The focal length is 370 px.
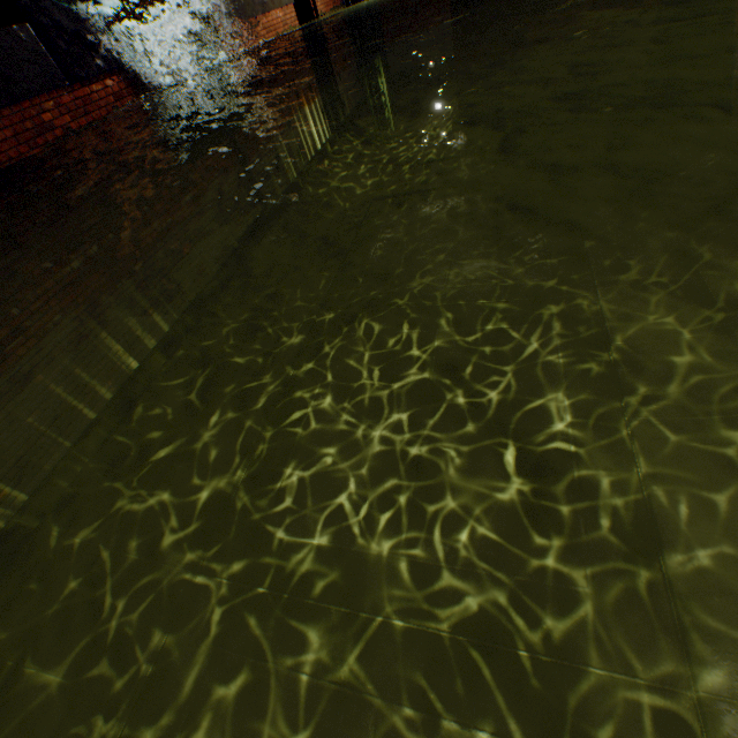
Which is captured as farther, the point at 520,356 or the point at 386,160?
the point at 386,160

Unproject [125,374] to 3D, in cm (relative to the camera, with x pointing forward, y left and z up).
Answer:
(623, 412, -9)

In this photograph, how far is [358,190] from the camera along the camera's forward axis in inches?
447

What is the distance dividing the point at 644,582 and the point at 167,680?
192 inches

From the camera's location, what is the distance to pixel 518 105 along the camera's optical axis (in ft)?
33.8

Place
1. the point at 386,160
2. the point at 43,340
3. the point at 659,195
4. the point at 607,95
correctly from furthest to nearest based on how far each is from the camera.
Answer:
the point at 386,160 → the point at 607,95 → the point at 659,195 → the point at 43,340

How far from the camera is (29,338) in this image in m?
4.98

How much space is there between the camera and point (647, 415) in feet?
14.1

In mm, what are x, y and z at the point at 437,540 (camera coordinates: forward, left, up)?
(4234, -787, -1965)

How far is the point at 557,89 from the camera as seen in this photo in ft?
32.3

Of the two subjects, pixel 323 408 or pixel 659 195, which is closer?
pixel 323 408

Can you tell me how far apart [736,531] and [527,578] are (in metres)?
1.89

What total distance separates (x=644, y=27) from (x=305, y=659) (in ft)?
45.8

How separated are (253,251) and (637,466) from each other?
8556mm

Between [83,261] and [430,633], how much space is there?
22.4 feet

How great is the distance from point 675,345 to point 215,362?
280 inches

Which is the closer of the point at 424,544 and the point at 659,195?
the point at 424,544

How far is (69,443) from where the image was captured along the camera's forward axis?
214 inches

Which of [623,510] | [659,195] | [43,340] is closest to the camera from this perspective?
[623,510]

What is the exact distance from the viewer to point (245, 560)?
455 cm

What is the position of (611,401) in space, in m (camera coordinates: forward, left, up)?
(4.67, -3.07, -0.42)

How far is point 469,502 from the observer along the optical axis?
448cm

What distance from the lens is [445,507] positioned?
177 inches
